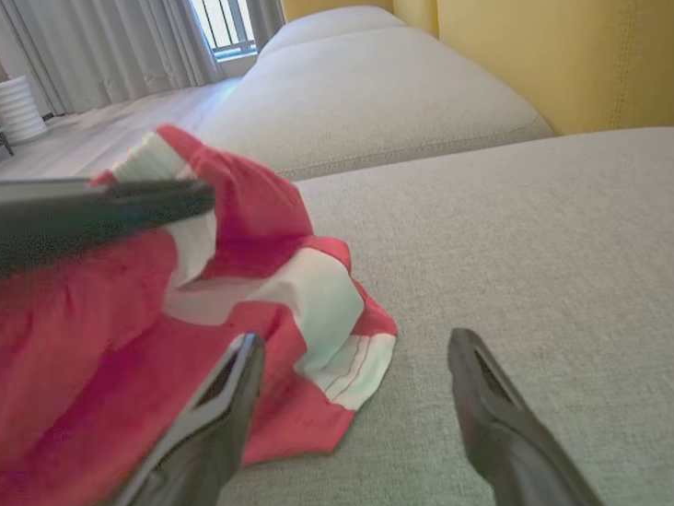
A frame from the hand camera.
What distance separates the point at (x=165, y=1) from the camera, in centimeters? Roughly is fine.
339 cm

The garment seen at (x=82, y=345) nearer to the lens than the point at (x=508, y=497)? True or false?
false

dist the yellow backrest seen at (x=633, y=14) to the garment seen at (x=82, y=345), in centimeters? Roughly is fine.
60 cm

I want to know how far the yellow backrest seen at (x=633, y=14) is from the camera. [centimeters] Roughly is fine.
49 cm

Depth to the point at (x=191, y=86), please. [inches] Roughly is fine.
142 in

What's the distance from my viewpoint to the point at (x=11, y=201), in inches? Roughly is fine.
4 in

